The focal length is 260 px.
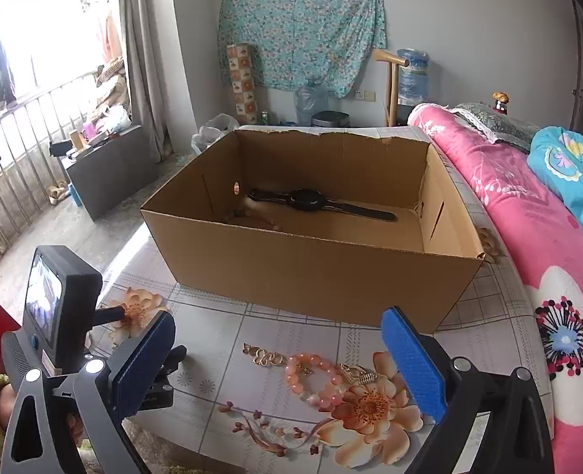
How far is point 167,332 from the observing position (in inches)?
3.66

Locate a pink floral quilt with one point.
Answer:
(530, 235)

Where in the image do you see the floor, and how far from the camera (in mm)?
(113, 214), 1273 mm

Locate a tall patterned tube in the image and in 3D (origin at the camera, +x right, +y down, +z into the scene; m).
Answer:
[243, 83], at (-0.360, -1.196, 1.722)

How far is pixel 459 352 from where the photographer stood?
196 millimetres

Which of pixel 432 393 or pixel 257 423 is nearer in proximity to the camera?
pixel 432 393

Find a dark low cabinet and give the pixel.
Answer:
(108, 170)

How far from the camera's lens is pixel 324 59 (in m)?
1.662

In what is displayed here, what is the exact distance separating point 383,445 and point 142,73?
208.2 centimetres

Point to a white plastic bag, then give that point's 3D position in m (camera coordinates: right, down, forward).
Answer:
(212, 129), at (-0.534, -0.736, 1.594)

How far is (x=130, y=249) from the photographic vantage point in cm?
34.2

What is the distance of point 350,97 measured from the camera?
6.046ft

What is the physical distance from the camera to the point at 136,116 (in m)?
1.456

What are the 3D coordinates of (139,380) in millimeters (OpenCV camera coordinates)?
(-51, 49, 66)

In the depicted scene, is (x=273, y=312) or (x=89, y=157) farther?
(x=89, y=157)

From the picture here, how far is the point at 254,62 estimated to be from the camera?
68.98 inches

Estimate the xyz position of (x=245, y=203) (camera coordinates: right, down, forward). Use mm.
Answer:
(-74, -53, 403)

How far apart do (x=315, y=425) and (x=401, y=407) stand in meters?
0.076

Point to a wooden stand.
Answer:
[391,85]

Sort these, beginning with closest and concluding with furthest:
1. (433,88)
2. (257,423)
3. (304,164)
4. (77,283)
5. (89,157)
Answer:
(77,283), (257,423), (304,164), (89,157), (433,88)

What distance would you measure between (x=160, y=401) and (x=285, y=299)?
0.147m

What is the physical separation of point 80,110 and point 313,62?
2.250m

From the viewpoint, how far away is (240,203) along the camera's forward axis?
40.6cm
